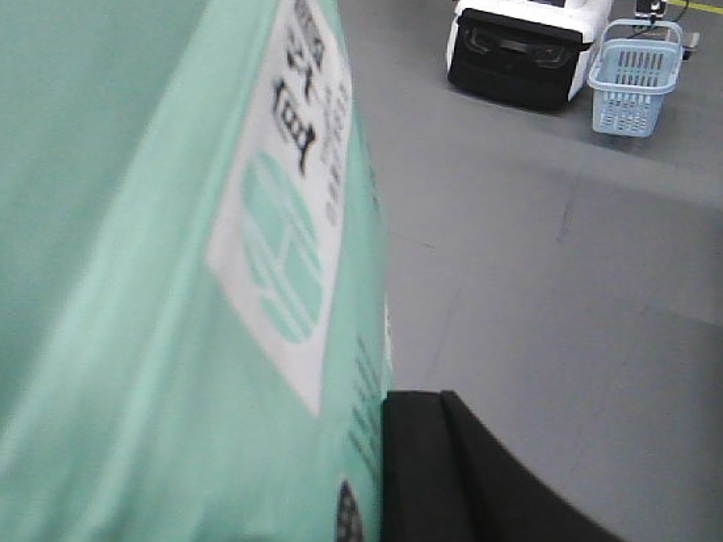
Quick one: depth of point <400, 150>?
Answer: about 201.9 centimetres
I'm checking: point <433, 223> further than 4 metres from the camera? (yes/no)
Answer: no
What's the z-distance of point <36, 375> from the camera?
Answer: about 6.9 centimetres
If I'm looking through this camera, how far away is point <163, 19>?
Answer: about 19.6 centimetres
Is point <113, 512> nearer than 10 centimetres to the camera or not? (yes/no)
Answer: yes
